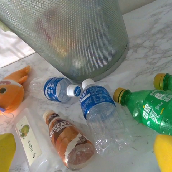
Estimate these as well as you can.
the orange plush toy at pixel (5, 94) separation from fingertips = 40 cm.
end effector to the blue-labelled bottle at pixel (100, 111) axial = 13 cm.
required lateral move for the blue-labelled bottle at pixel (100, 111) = Right.
